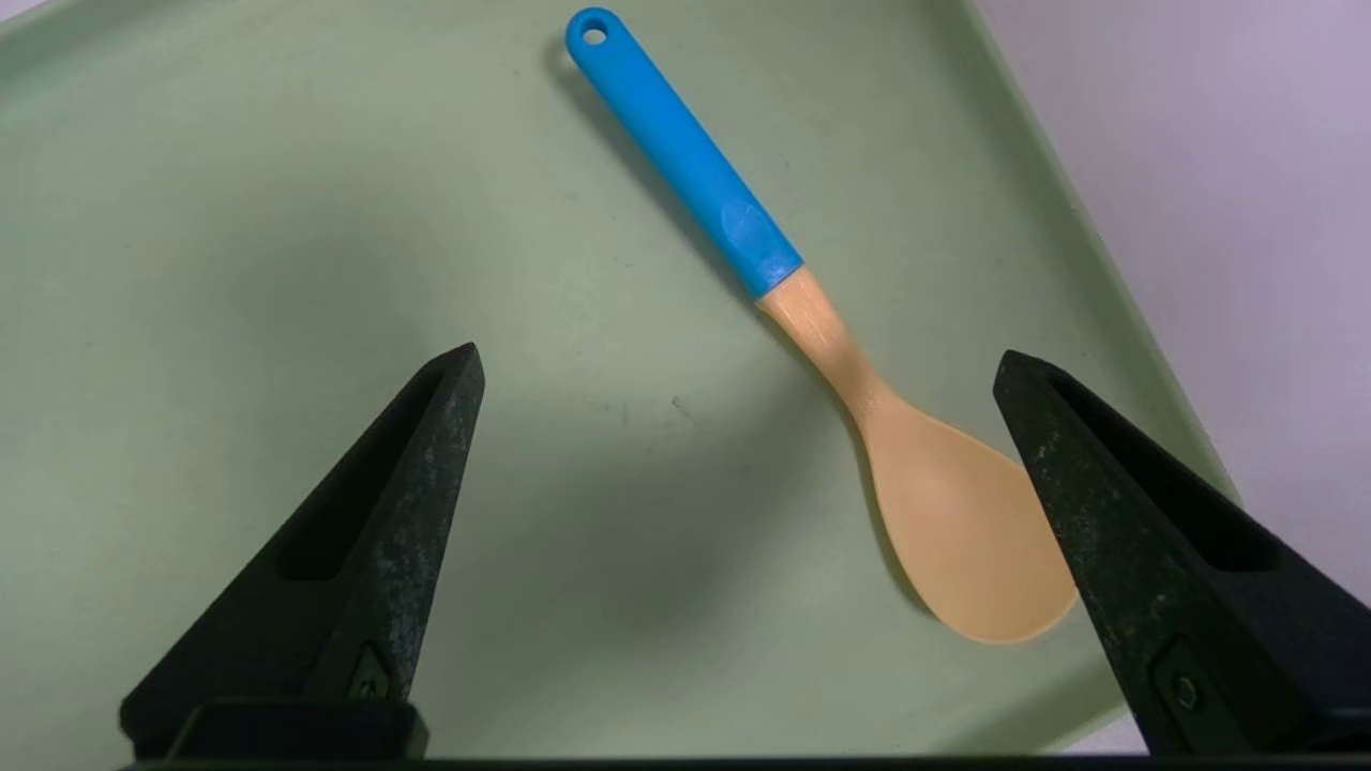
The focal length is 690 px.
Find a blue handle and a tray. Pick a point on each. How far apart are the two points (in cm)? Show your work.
Blue handle: pixel (616, 65), depth ≈ 15.7 cm
Tray: pixel (330, 185), depth ≈ 17.4 cm
Offset across the image ≈ 7.7 cm
Depth offset = 17.4 - 15.7 = 1.7 cm
Total distance = √(offset across the image² + depth offset²) = √(7.7² + 1.7²) = 7.9 cm
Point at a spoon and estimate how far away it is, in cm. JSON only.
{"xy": [968, 528], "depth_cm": 16.9}
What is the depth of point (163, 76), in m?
0.174
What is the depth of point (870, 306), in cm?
17.6
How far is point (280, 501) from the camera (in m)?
0.171
